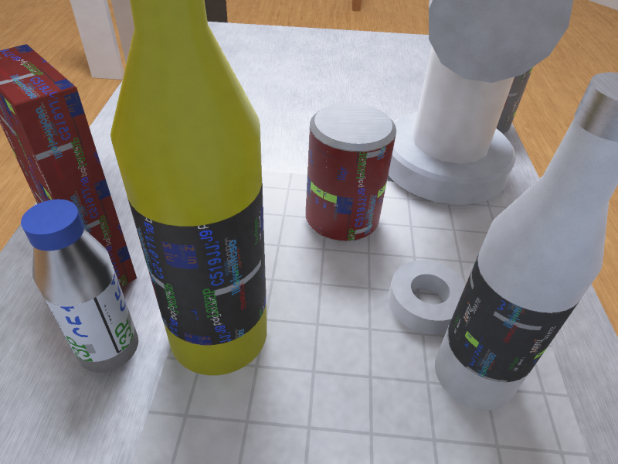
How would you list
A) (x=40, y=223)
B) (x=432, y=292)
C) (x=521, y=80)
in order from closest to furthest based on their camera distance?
1. (x=40, y=223)
2. (x=432, y=292)
3. (x=521, y=80)

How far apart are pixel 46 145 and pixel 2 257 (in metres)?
0.19

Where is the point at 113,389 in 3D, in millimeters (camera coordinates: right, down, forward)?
(-139, 112, 341)

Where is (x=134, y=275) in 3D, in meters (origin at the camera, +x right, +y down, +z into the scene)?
(-0.149, 0.037, 0.410)

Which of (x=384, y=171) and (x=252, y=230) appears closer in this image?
(x=252, y=230)

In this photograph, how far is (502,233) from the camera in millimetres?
258

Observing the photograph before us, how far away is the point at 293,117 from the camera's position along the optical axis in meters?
0.62

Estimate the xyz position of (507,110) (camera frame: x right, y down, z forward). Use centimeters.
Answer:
(23.8, -14.5, 57.5)

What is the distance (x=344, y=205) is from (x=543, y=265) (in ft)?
0.66

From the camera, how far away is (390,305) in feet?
1.31

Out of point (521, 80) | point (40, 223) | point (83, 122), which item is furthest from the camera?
point (521, 80)

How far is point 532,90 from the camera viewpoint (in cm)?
221.3

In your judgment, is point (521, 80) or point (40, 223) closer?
point (40, 223)

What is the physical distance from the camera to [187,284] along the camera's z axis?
0.28 metres

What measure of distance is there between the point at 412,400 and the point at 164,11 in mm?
290

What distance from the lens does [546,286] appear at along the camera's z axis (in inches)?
9.72

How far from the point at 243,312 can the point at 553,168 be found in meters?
0.20

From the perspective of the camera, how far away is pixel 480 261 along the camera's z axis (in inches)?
11.06

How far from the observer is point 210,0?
68.13 inches

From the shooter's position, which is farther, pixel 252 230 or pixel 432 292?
pixel 432 292

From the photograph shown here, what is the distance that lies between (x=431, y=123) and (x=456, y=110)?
1.26 inches

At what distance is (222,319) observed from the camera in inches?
12.09

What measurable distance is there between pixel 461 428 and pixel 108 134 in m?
0.49
